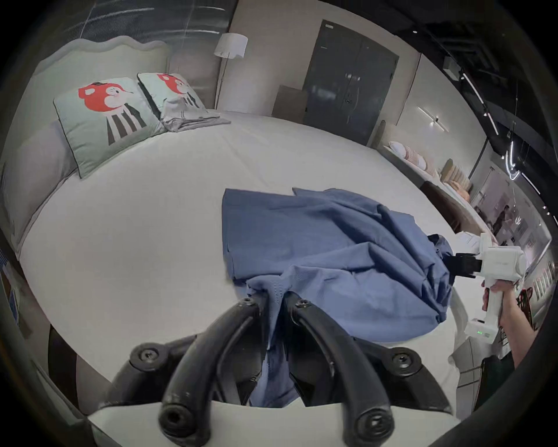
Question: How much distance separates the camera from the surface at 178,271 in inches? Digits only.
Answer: 6.9

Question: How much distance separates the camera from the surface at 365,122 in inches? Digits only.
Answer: 92.4

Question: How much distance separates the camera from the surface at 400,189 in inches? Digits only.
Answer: 24.4

